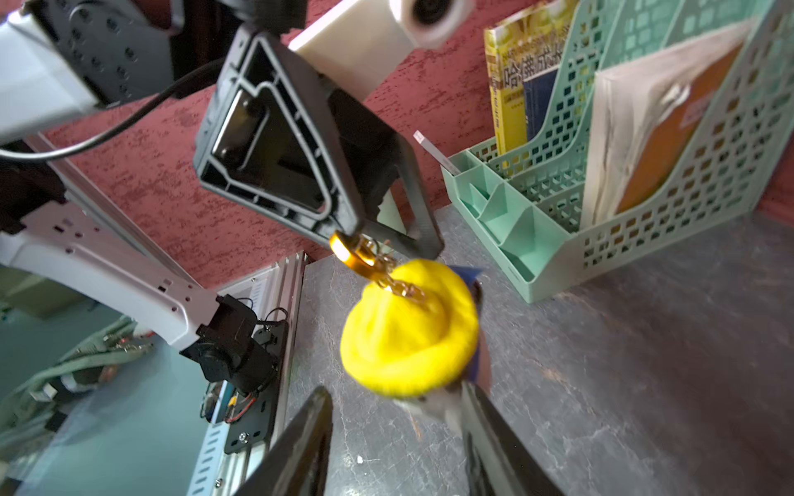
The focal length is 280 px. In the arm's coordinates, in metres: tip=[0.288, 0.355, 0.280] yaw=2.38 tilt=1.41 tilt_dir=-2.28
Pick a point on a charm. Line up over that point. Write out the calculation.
Charm: pixel (408, 335)
Where the gripper would land: (393, 401)
Error right in the image ≈ 0.009 m
Error up in the image ≈ 0.017 m
Image right, in the arm's axes = (cos(yaw), sin(yaw)) = (cos(2.38), sin(2.38)) = (-0.724, 0.690)
Image up, in the arm's axes = (-sin(yaw), cos(yaw)) = (-0.690, -0.724)
Move = error right × image right + error up × image up = 0.009 × (-0.724, 0.690) + 0.017 × (-0.690, -0.724) = (-0.018, -0.006) m
Target = tip + move = (0.288, 0.355) + (-0.018, -0.006) = (0.270, 0.349) m
Length of the move = √((-0.018)² + (-0.006)²) = 0.019 m
Lined up before moving (within 0.02 m)? 0.019 < 0.02, so yes
